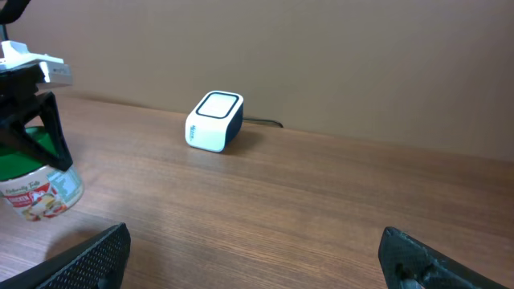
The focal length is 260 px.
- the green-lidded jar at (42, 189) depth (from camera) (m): 0.26
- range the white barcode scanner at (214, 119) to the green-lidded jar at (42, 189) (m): 0.30
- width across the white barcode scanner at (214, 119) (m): 0.11
